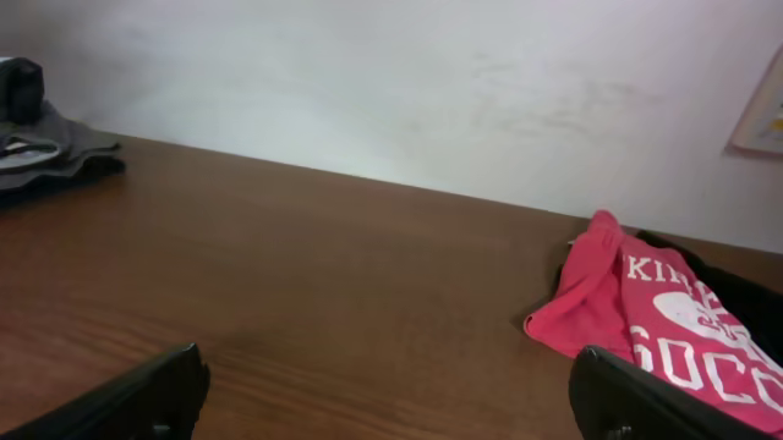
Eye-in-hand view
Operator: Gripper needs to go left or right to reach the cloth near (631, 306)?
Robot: That's right.
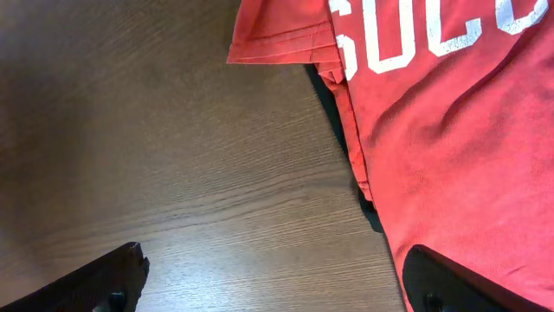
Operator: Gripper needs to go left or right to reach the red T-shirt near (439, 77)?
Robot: That's right.
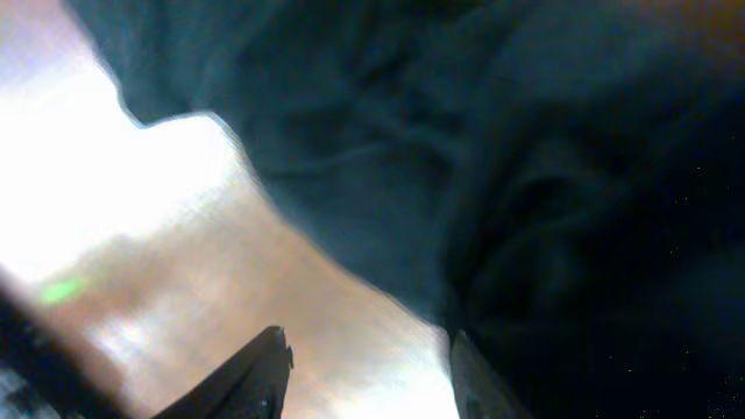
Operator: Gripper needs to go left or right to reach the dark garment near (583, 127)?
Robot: That's right.
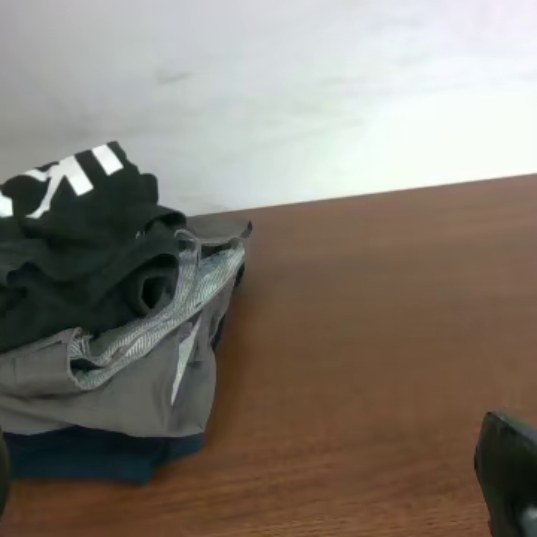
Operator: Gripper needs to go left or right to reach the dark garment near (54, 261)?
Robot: That's left.
